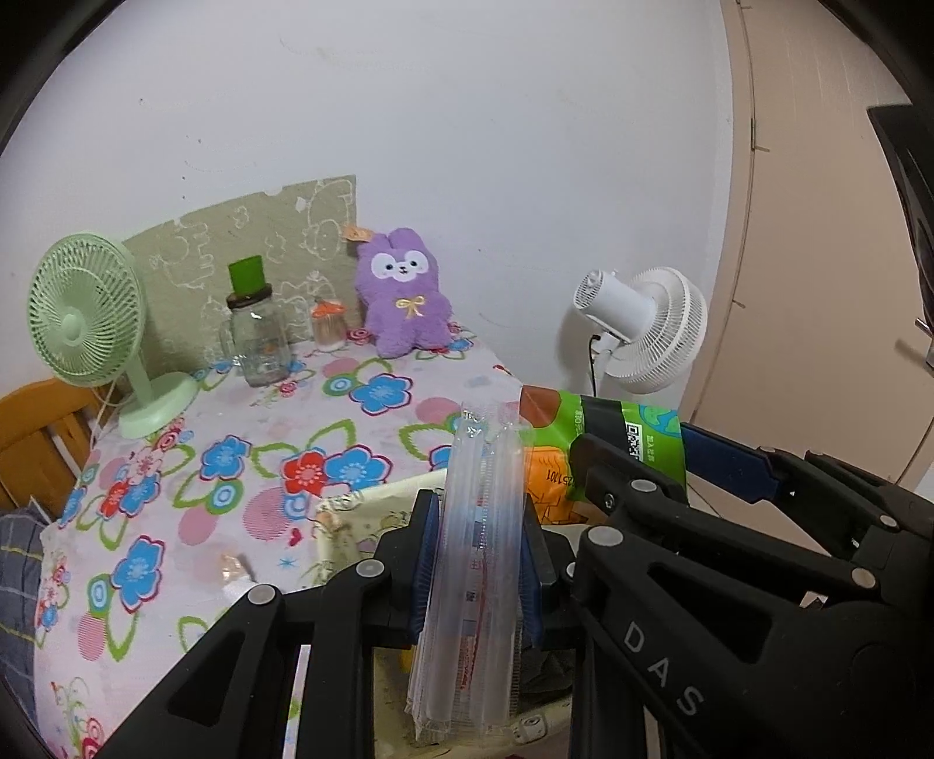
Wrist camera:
I'd like to know the width of the purple plush bunny. Reply in plain English.
Answer: About 4.7 inches across.
